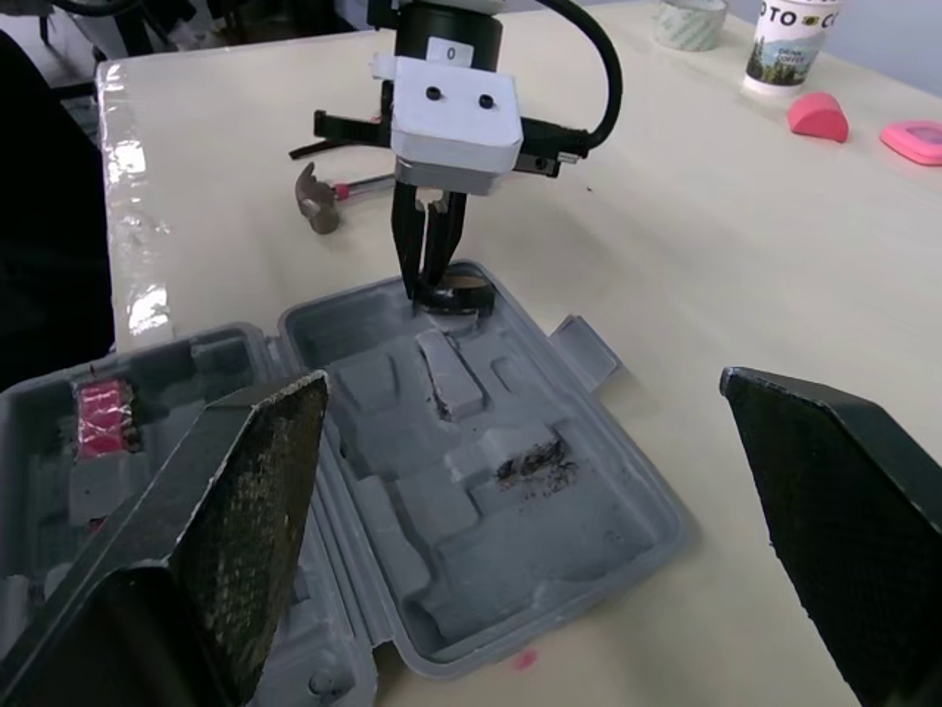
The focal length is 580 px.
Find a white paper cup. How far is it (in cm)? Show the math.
Pixel: (792, 28)
Opposite edges: (755, 35), (818, 51)
Size in the image = sqrt((818 - 755)^2 + (51 - 35)^2) = 65 px
Physical size: about 5.7 cm
Depth = focal length * physical size / size in the image = 580 * 5.7 / 65 = 50.9 cm
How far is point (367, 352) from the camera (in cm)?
29.6
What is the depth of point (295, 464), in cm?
8.4
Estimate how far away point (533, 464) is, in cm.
24.7
